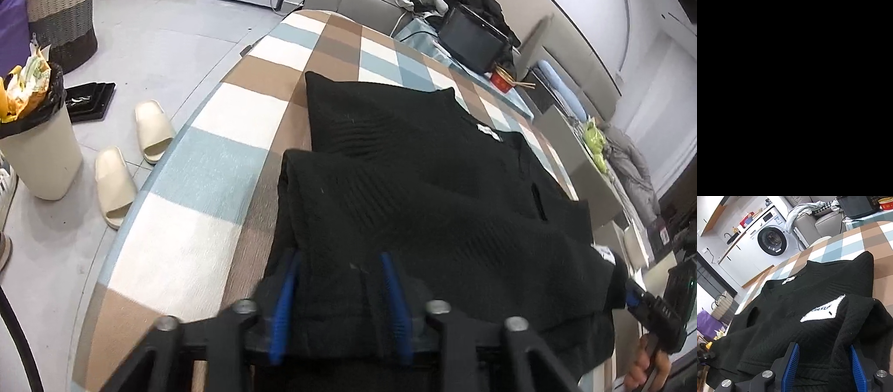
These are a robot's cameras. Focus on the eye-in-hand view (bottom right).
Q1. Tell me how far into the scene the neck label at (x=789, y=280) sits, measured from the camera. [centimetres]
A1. Approx. 44.5 centimetres

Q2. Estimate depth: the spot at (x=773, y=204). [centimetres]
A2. Approx. 181.6 centimetres

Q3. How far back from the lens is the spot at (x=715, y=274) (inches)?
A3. Approx. 122.1 inches

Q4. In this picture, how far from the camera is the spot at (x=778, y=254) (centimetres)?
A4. Approx. 229.1 centimetres

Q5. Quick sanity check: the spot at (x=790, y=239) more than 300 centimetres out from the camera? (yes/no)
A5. No

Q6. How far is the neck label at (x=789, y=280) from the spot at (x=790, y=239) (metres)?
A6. Approx. 1.857 metres

